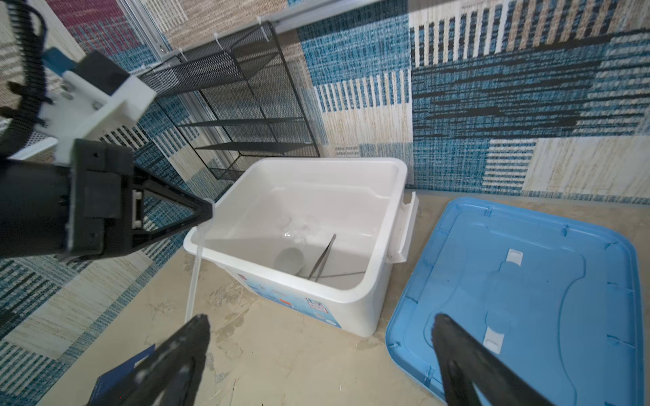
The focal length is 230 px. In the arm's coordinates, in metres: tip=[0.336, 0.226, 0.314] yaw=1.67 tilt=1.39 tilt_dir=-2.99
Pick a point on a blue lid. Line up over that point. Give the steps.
Blue lid: pixel (531, 276)
Spot straight below the gripper: below the image
Offset right in the image ~ 0.252 m
Offset up in the image ~ 0.160 m
Image right, in the arm's axes = (cos(yaw), sin(yaw)) = (cos(1.67), sin(1.67)) = (-0.099, 0.995)
Image up, in the arm's axes = (-sin(yaw), cos(yaw)) = (-0.995, -0.099)
Move = offset right * image right + offset up * image up = 0.252 * (-0.099, 0.995) + 0.160 * (-0.995, -0.099) = (-0.184, 0.235) m
Target = tip + move = (0.336, 0.226) + (-0.184, 0.235) = (0.152, 0.461) m
Distance to move = sqrt((-0.184)**2 + 0.235**2) = 0.298 m
Already lined up (within 0.02 m)? 0.298 >= 0.02, so no
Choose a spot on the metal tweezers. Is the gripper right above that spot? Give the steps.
Metal tweezers: pixel (326, 252)
Spot straight below the gripper: below the image
Offset right in the image ~ -0.066 m
Offset up in the image ~ 0.279 m
Image right, in the arm's axes = (cos(yaw), sin(yaw)) = (cos(1.67), sin(1.67)) = (-0.099, 0.995)
Image up, in the arm's axes = (-sin(yaw), cos(yaw)) = (-0.995, -0.099)
Move = offset right * image right + offset up * image up = -0.066 * (-0.099, 0.995) + 0.279 * (-0.995, -0.099) = (-0.271, -0.093) m
Target = tip + move = (0.336, 0.226) + (-0.271, -0.093) = (0.065, 0.133) m
Distance to move = sqrt((-0.271)**2 + (-0.093)**2) = 0.287 m
Lined up (within 0.02 m)? 0.287 >= 0.02, so no
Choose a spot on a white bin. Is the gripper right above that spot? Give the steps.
White bin: pixel (296, 200)
Spot straight below the gripper: below the image
Offset right in the image ~ -0.108 m
Offset up in the image ~ 0.361 m
Image right, in the arm's axes = (cos(yaw), sin(yaw)) = (cos(1.67), sin(1.67)) = (-0.099, 0.995)
Image up, in the arm's axes = (-sin(yaw), cos(yaw)) = (-0.995, -0.099)
Move = offset right * image right + offset up * image up = -0.108 * (-0.099, 0.995) + 0.361 * (-0.995, -0.099) = (-0.349, -0.143) m
Target = tip + move = (0.336, 0.226) + (-0.349, -0.143) = (-0.013, 0.083) m
Distance to move = sqrt((-0.349)**2 + (-0.143)**2) = 0.377 m
Lined up (within 0.02 m)? 0.377 >= 0.02, so no
